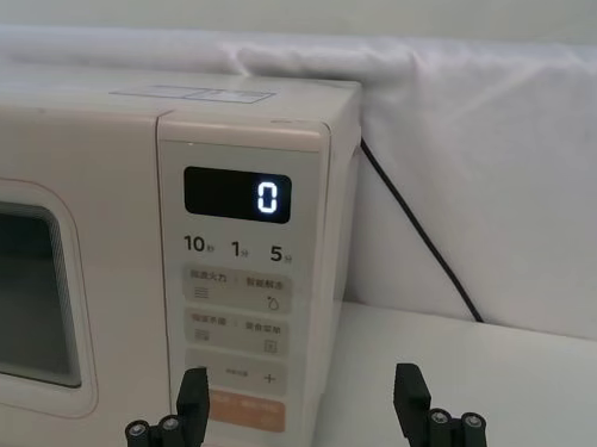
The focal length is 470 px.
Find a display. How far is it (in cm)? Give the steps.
Pixel: (257, 197)
Endpoints: (185, 190), (289, 200)
Size in the image = √((289 − 185)² + (200 − 190)²) = 104 px
True size ≈ 5.1 cm
Depth = focal length × true size / size in the image = 470 × 5.1 / 104 = 23.0 cm
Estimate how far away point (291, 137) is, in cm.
20.7
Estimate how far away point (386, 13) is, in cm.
54.6
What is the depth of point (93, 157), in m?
0.231
